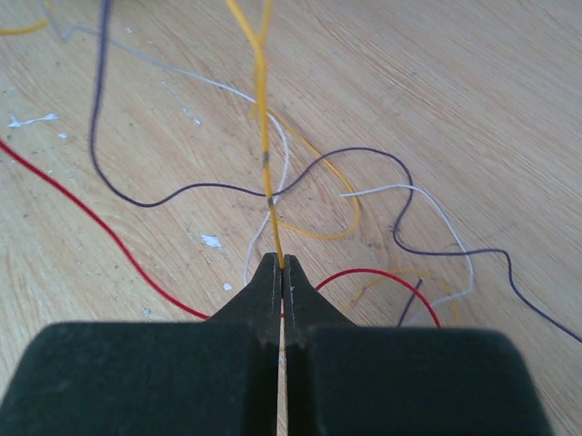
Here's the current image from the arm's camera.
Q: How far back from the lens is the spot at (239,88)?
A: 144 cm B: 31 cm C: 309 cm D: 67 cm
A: B: 31 cm
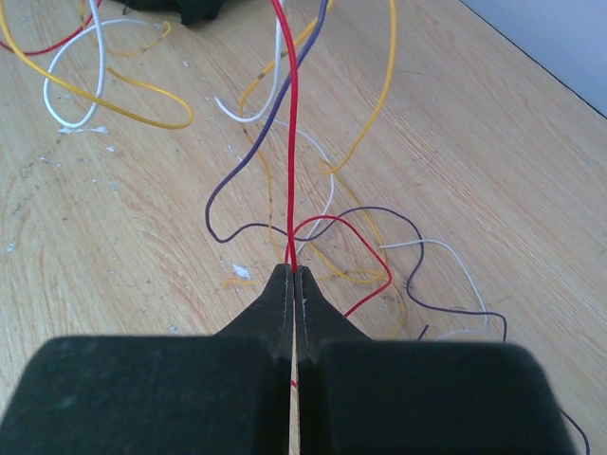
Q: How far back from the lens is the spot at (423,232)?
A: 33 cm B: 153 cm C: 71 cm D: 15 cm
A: A: 33 cm
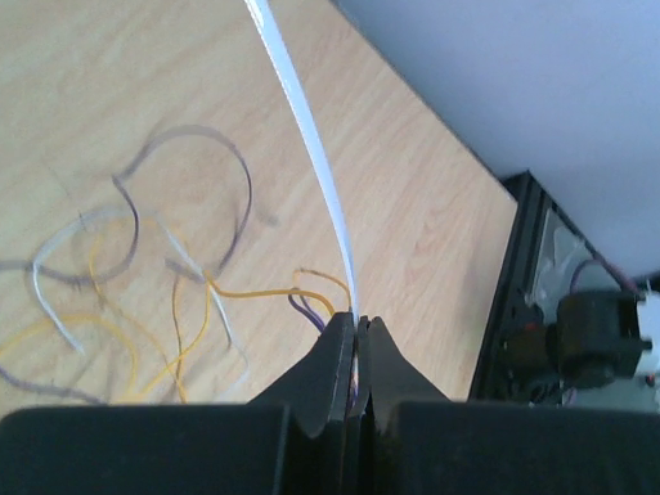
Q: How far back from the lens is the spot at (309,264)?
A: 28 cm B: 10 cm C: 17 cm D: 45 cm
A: D: 45 cm
